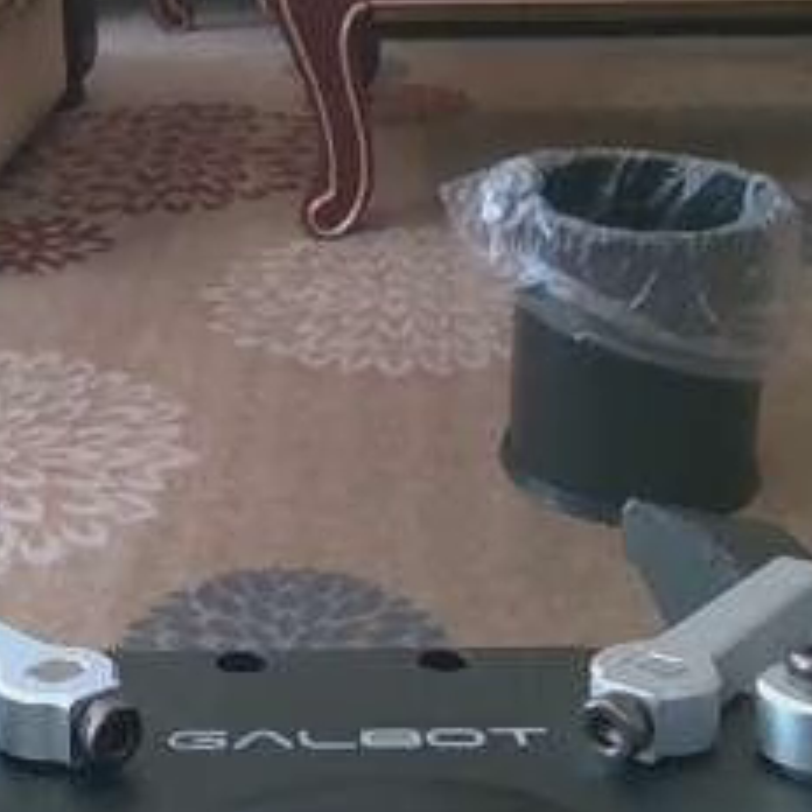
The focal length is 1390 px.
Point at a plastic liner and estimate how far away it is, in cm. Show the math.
Location: (659, 257)
Endpoints: (446, 203), (786, 288)
Span in the image = √((786 - 446)² + (288 - 203)²) = 350 px
Physical span ≈ 28.5 cm
Depth = focal length · physical span / span in the image = 1390 · 28.5 / 350 = 113.2 cm
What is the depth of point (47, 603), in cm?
108.4
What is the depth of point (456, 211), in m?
1.207
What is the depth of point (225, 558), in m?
1.136
